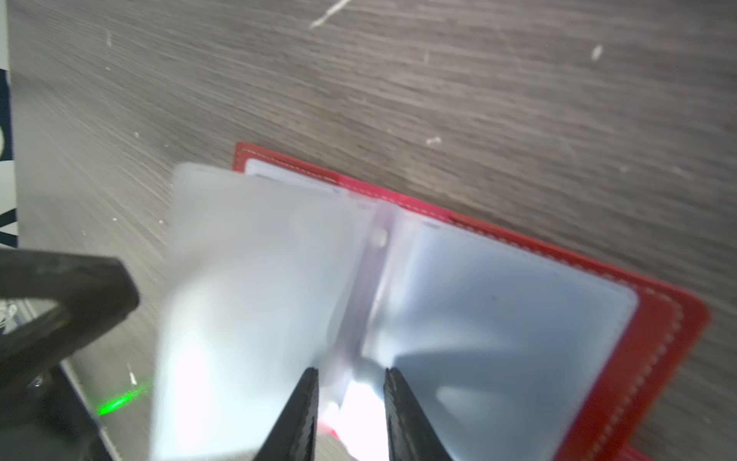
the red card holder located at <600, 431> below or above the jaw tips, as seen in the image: below
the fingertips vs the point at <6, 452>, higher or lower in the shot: higher
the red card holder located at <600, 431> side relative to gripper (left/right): right
